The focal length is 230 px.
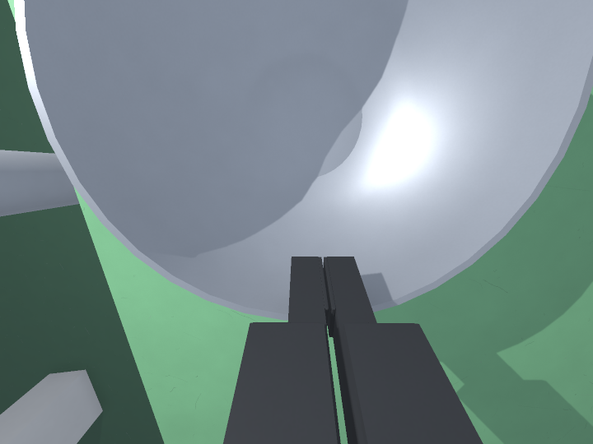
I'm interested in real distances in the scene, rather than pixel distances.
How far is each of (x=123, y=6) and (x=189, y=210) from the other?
9.1cm

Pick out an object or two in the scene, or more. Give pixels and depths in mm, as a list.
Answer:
- bowl (307, 131): 152 mm

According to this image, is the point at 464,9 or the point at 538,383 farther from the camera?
the point at 538,383

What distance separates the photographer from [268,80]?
14.5 centimetres

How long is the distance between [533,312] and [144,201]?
0.294 m

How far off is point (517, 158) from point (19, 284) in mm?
1526

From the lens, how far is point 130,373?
1.043 metres

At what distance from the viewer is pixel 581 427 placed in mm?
218

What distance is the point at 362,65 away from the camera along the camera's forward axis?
0.462ft

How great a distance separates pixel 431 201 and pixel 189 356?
0.731 ft

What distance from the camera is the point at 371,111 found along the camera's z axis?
14.8 centimetres

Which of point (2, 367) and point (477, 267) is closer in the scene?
point (477, 267)

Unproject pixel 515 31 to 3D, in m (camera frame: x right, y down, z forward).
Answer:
(0.091, -0.079, 0.093)

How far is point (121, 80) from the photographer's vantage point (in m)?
0.104

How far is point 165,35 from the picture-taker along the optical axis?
11.3 centimetres

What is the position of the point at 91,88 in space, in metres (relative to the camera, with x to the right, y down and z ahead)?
(-0.084, -0.055, 0.093)

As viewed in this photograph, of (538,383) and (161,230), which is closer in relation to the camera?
(161,230)

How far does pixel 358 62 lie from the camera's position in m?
0.141
